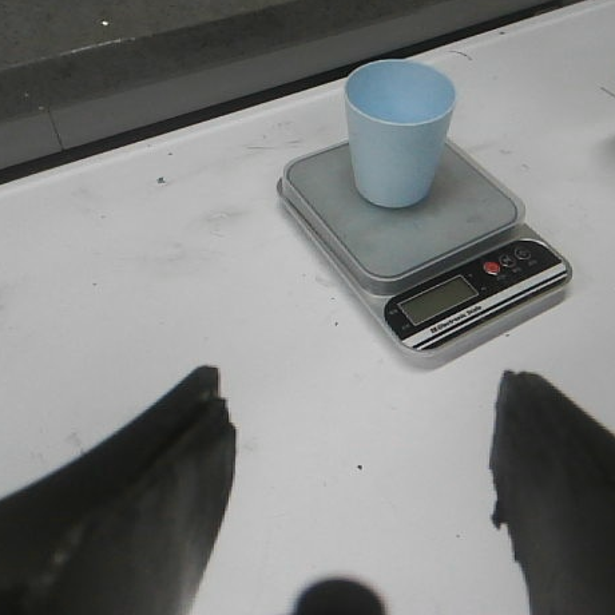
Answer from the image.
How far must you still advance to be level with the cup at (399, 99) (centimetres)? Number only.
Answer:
37.9
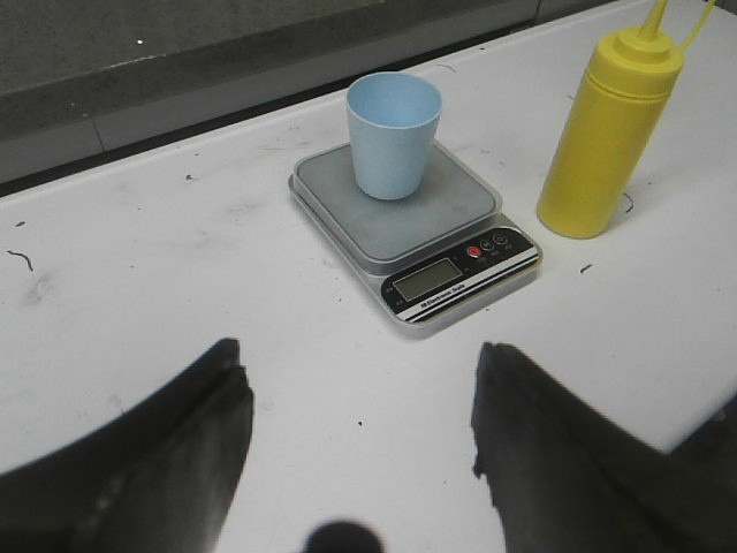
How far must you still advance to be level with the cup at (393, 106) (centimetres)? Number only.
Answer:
37.9
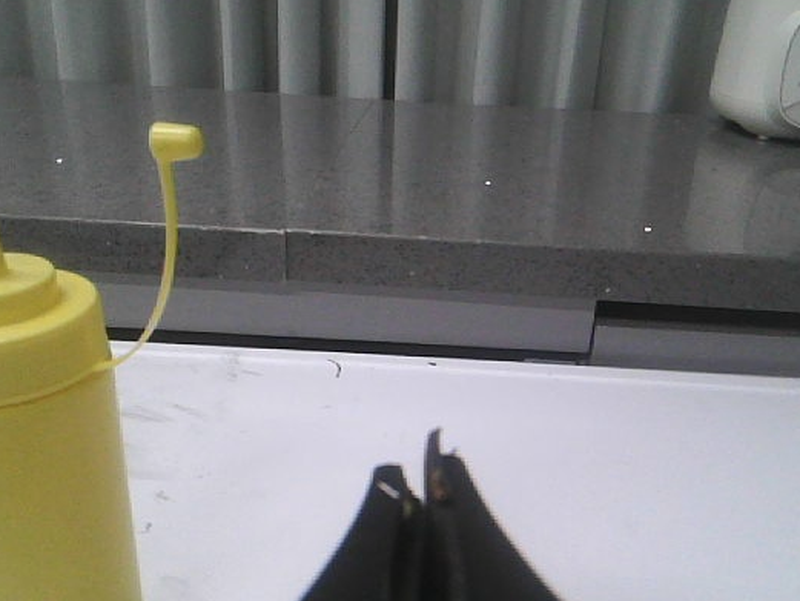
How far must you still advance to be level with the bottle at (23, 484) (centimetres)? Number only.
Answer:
10.0
